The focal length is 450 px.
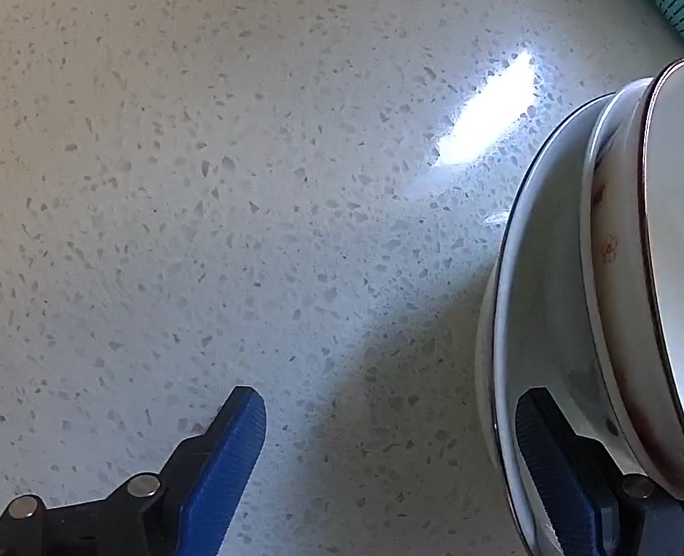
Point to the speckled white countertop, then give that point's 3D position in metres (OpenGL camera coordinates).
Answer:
(184,176), at (-0.048, 0.031, -0.128)

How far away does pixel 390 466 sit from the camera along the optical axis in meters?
0.125

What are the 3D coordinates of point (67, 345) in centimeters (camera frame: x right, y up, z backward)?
(-8.1, -1.8, -11.2)

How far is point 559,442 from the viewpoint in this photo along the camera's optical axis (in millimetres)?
80

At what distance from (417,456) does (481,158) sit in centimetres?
10.4

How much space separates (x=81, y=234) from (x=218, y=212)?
4.4 cm

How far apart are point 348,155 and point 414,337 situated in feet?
0.199

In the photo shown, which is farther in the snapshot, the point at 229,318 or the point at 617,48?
the point at 617,48

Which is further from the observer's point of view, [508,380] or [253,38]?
[253,38]

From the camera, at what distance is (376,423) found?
12.6cm

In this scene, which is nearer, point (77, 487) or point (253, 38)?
point (77, 487)

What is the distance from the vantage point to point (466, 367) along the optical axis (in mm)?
137

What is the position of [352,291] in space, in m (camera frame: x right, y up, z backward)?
(0.003, -0.004, -0.131)

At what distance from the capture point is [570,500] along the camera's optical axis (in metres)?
0.071

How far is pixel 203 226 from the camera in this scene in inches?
4.96

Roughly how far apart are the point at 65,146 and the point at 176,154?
4.1 centimetres

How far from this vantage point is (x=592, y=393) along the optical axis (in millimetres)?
88

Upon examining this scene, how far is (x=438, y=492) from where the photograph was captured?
126mm
